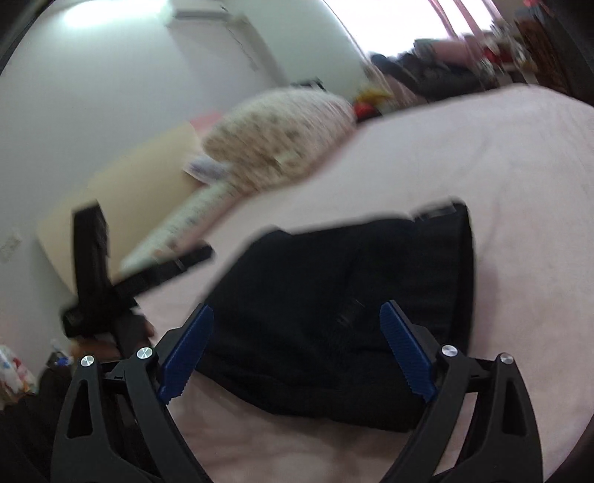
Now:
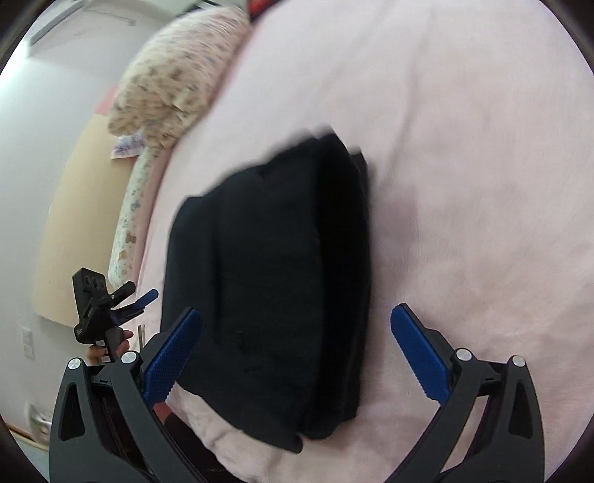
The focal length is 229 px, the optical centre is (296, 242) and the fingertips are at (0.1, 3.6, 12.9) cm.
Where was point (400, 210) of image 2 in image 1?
[488, 276]
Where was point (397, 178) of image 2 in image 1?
[486, 259]
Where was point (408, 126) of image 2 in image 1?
[494, 232]
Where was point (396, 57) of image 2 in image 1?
[486, 190]
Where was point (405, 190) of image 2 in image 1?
[491, 267]
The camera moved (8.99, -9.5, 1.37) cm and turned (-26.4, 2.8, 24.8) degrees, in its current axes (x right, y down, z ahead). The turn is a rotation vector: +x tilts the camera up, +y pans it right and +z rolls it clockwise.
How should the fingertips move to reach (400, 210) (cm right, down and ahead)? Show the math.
In image 1: (488, 276)
Lens distortion: too large to triangulate
Depth by eye ~ 13.1 cm
Right of the camera ~ 6.5 cm
Down from the camera ~ -1.9 cm
From the fingertips = (right, down, depth) - fingertips = (6.5, -1.9, 13.1) - (0.1, 3.6, 12.9) = (6.4, -5.5, 0.2) cm
Between the fingers? no
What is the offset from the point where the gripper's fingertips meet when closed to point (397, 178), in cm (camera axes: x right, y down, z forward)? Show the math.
In image 1: (486, 259)
Lens distortion: too large to triangulate
Depth by eye ~ 13.7 cm
Right of the camera ~ 6.7 cm
Down from the camera ~ -4.2 cm
From the fingertips = (right, down, depth) - fingertips = (6.7, -4.2, 13.7) - (0.1, 3.6, 12.9) = (6.6, -7.8, 0.8) cm
Between the fingers? no
